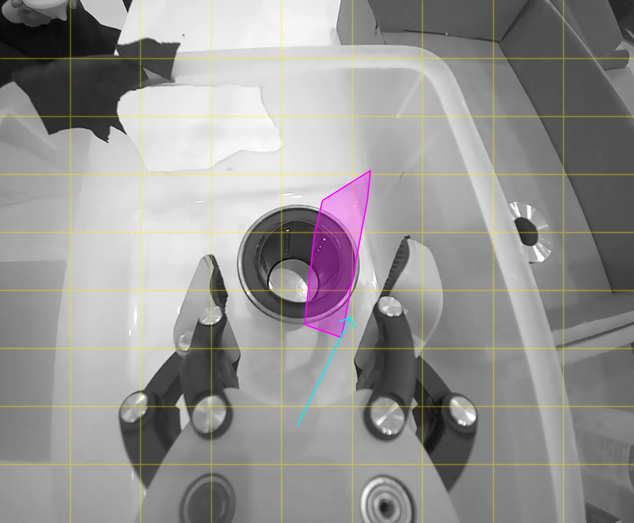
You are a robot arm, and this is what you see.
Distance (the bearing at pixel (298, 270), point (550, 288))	0.203 m
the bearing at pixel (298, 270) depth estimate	0.168 m
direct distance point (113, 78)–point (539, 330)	0.180 m
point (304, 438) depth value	0.053 m
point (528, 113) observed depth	0.229 m
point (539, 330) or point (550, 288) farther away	point (550, 288)
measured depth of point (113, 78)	0.088 m
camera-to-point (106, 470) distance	0.126 m
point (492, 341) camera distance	0.084 m
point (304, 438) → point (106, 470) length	0.166 m
